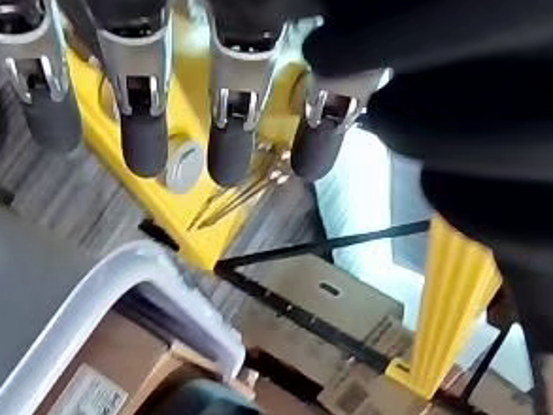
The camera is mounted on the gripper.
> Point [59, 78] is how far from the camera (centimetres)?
14.1 centimetres.
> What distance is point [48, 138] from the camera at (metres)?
0.154 metres.
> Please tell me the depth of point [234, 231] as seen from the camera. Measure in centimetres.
108.1 centimetres.
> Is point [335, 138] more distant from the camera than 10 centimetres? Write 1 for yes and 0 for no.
1
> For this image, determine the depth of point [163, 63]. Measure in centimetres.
14.9 centimetres.
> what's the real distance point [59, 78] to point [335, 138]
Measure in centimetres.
7.2 centimetres.
